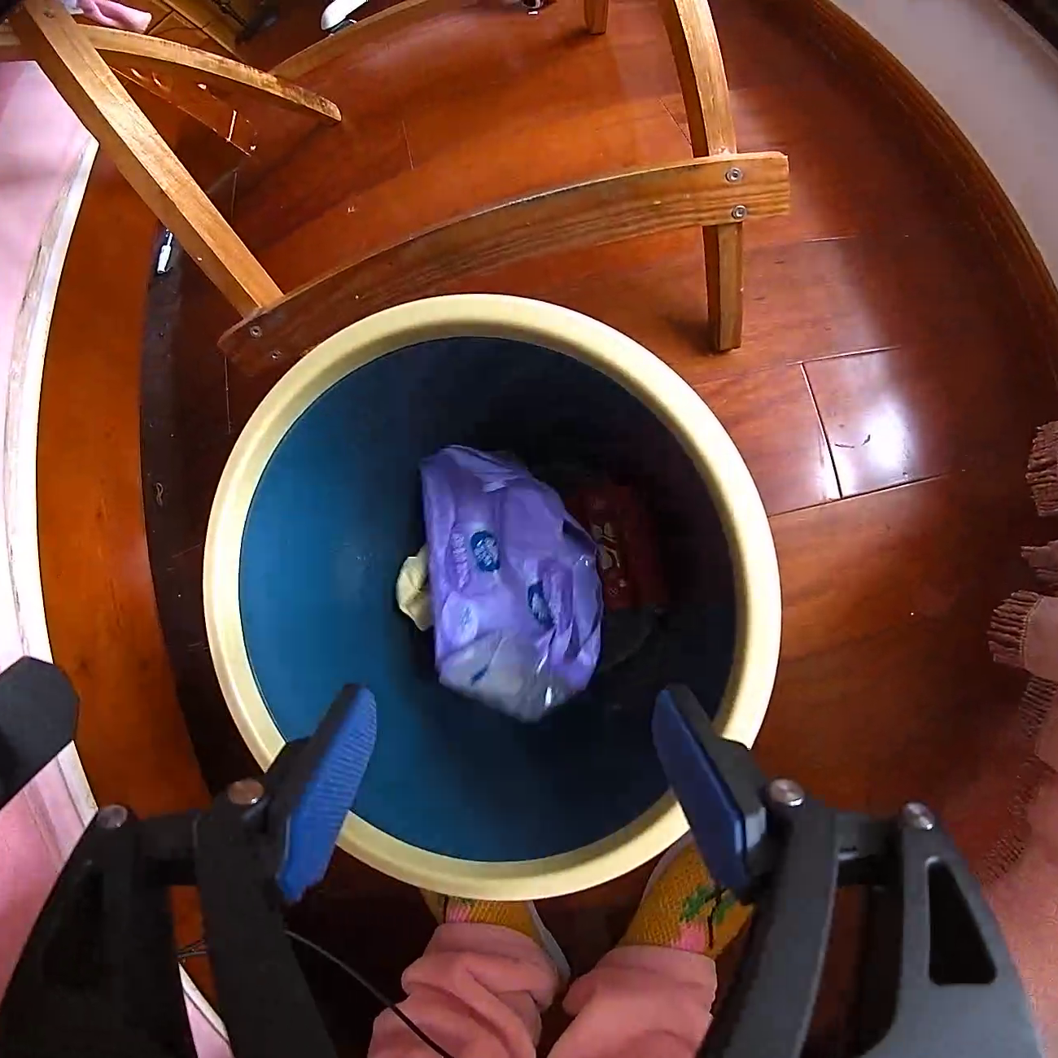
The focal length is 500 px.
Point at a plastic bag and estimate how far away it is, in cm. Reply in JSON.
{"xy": [510, 563], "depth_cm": 28.4}
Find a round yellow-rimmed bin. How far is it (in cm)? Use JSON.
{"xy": [307, 497], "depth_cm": 23.8}
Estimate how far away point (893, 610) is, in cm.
33.8
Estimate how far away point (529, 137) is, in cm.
40.6
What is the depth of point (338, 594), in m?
0.282
